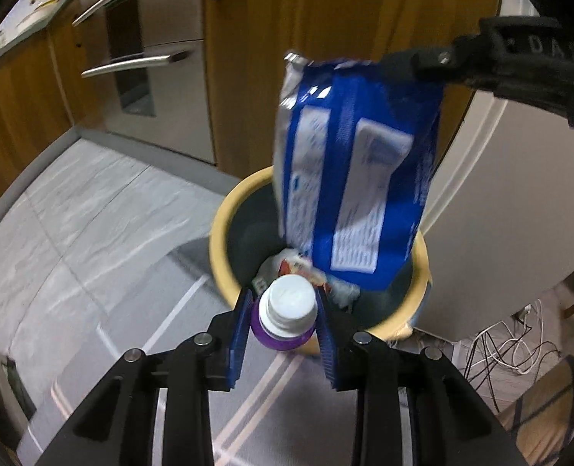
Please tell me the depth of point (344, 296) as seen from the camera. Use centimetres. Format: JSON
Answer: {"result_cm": 38.5}
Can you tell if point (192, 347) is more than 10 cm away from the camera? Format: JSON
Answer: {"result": false}
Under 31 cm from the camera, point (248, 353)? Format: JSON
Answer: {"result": true}
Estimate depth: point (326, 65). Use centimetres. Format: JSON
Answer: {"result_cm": 10.8}
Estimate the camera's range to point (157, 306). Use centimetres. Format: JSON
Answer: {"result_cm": 22.1}
